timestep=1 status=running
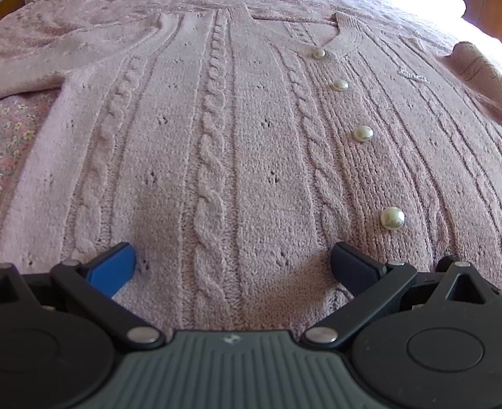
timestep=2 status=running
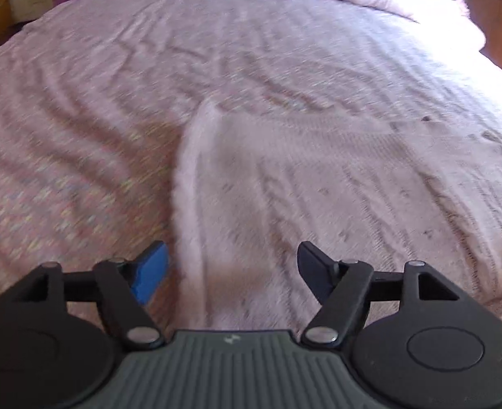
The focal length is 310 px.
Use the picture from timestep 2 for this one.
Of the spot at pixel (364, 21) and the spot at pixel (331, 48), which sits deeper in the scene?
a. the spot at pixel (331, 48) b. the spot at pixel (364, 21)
b
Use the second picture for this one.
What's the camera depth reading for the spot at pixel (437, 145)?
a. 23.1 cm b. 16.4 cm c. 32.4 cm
c
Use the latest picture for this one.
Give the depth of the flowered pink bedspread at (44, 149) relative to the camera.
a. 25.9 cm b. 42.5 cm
a
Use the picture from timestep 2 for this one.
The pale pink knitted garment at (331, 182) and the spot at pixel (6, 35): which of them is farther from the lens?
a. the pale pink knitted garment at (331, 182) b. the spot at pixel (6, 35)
b
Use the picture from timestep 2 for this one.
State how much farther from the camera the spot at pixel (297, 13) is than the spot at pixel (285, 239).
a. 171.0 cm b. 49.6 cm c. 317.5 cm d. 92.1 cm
b
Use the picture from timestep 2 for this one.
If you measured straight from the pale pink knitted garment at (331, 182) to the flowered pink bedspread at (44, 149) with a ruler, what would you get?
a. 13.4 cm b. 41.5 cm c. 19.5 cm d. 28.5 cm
d
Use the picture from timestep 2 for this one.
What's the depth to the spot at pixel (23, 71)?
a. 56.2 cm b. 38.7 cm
b
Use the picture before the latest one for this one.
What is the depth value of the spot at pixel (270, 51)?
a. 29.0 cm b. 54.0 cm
a
